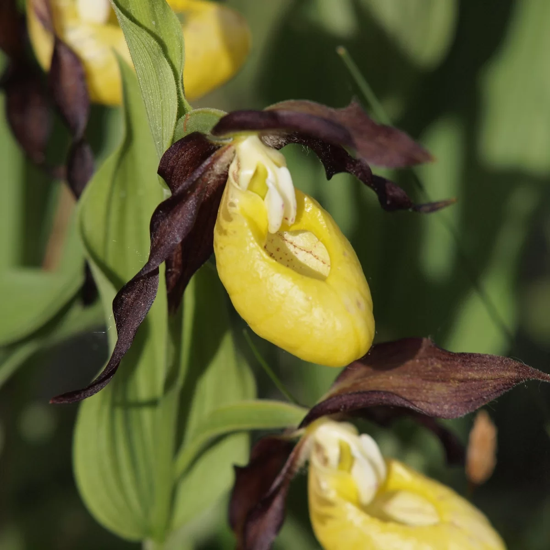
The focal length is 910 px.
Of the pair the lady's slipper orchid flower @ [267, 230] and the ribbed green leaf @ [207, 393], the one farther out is the ribbed green leaf.
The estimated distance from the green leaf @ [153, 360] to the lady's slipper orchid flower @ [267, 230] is 0.036 m.
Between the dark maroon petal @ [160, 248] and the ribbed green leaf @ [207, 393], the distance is 0.048 m.
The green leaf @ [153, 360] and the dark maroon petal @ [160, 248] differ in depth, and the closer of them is the dark maroon petal.
